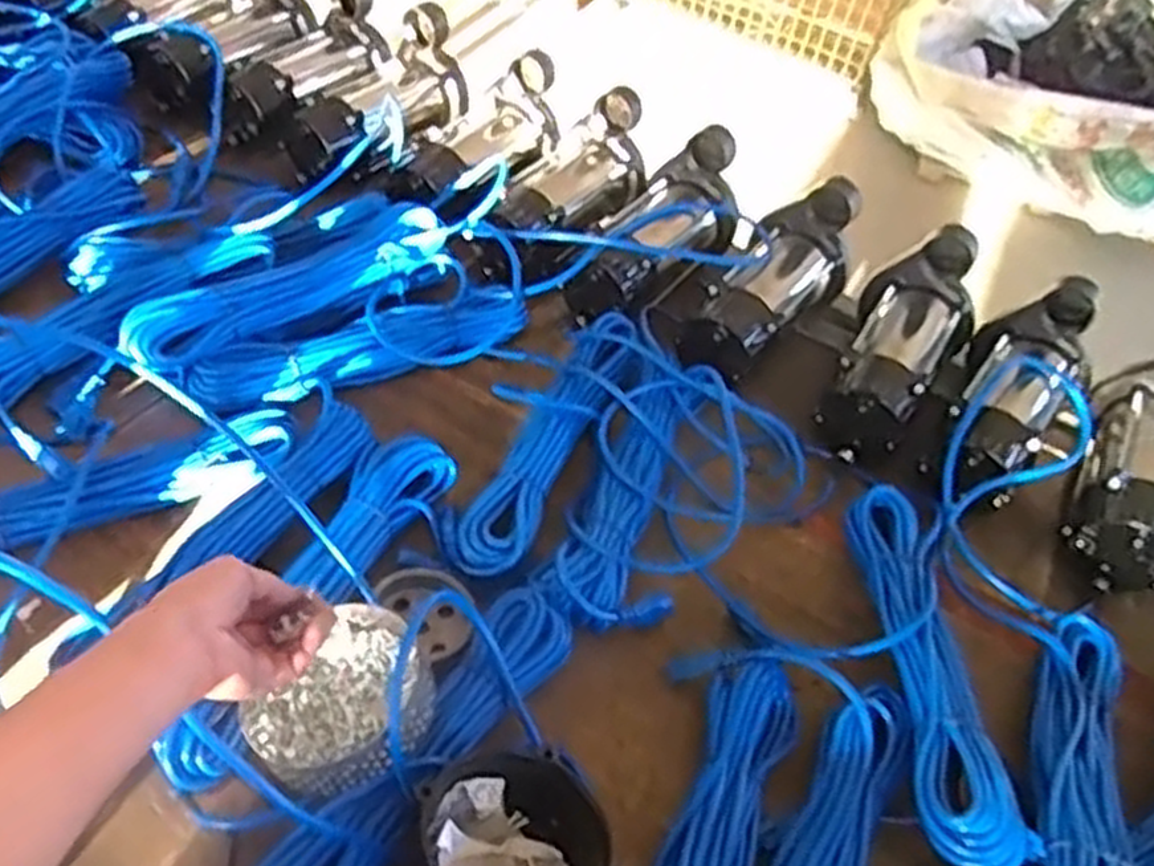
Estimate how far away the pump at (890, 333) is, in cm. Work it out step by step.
Edge pixels: (971, 232), (825, 447)
Actual size ≈ 26.7 cm
Size in pixels = √((971 - 825)² + (447 - 232)²) = 260 px
Focal length ≈ 1000 px
Distance from the camera = focal length × actual size / size in pixels = 1000 × 26.7 / 260 = 102.7 cm
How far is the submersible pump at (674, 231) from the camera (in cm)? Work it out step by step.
Edge pixels: (568, 312), (735, 148)
Actual size ≈ 26.2 cm
Size in pixels = √((735 - 568)² + (312 - 148)²) = 234 px
Distance from the camera = focal length × actual size / size in pixels = 1000 × 26.2 / 234 = 112.0 cm
